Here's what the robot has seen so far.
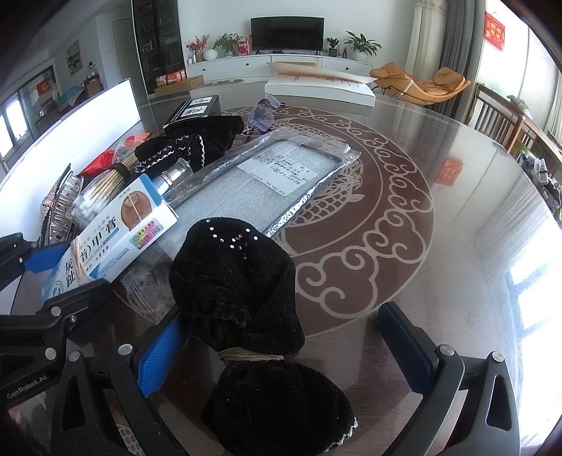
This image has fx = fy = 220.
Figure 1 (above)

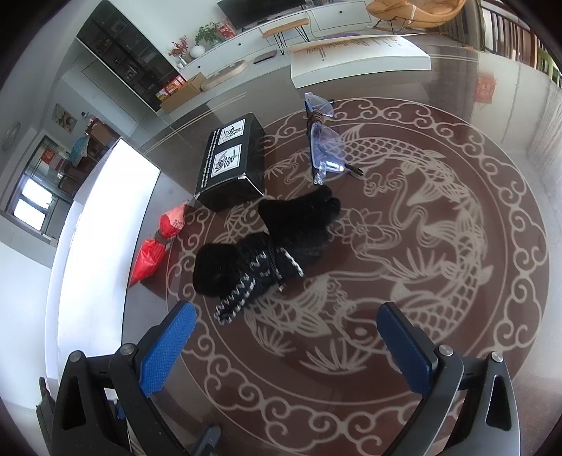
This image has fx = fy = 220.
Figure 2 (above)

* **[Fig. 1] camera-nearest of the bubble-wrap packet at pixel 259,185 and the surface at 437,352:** The surface at 437,352
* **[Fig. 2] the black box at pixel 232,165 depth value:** 176 mm
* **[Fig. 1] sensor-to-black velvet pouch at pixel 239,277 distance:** 88 mm
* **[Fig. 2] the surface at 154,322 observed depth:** 195 mm
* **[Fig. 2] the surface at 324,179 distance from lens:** 158 mm
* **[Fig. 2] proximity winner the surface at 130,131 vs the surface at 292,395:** The surface at 292,395
